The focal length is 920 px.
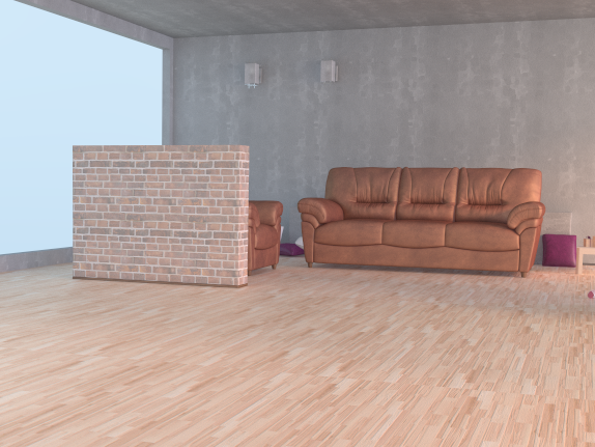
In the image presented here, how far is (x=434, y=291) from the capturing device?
6846mm

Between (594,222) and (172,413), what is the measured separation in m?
7.42

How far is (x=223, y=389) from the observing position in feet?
11.2

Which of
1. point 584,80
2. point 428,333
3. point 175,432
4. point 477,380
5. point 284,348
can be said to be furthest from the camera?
point 584,80

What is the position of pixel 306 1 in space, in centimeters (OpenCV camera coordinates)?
(7, -206, 871)

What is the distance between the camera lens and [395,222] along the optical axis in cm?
845

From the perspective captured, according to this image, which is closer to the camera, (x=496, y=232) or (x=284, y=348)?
(x=284, y=348)

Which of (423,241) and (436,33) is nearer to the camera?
(423,241)

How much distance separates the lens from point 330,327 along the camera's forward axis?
5.01m

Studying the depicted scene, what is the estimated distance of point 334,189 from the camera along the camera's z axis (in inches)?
366

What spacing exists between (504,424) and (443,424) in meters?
0.20

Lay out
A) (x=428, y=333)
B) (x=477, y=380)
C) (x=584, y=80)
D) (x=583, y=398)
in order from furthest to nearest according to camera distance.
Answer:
1. (x=584, y=80)
2. (x=428, y=333)
3. (x=477, y=380)
4. (x=583, y=398)

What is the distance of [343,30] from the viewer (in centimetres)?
1027

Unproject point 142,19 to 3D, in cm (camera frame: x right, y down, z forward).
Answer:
(-162, -212, 962)

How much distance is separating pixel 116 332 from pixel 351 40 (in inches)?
249

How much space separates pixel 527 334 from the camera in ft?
16.1

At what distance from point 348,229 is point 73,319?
3894 millimetres

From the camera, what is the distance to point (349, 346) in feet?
14.4

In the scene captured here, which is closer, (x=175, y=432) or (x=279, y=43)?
(x=175, y=432)

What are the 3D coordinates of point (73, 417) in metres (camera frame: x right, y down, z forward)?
(-0.73, 0.63, 2.92)

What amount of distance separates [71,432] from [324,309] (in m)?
3.11

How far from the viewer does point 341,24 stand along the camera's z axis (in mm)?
9918

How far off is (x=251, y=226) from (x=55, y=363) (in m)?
3.98
